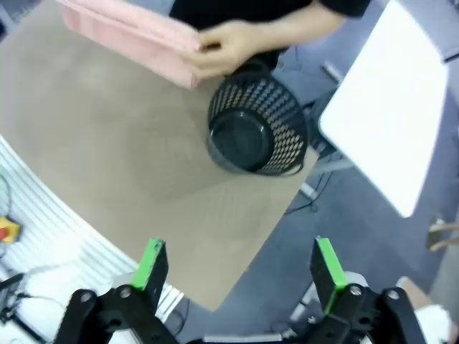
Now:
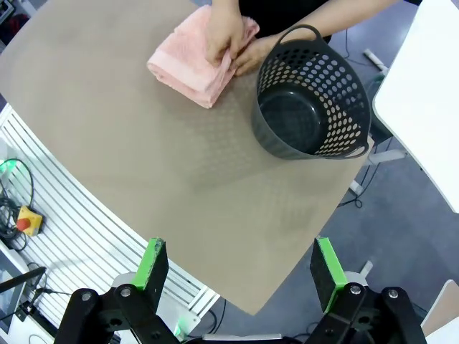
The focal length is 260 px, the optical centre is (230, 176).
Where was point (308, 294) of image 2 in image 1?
[268, 294]
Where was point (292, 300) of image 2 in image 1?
[254, 300]
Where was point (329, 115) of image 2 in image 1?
[275, 135]
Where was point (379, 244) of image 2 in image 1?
[336, 246]
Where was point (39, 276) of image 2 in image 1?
[18, 283]
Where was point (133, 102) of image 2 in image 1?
[102, 122]
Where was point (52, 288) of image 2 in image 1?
[30, 293]
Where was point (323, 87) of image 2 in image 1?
[269, 111]
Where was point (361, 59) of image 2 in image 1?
[319, 72]
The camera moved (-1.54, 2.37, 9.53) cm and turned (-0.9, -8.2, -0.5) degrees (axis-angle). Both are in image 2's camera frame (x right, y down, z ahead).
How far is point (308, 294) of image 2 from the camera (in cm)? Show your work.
Match in image 1: (268, 294)
Lens distortion: too large to triangulate
Estimated depth ≈ 158.3 cm
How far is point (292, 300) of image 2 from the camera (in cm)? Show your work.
Match in image 1: (254, 300)
Lens distortion: too large to triangulate
Estimated depth ≈ 157.0 cm
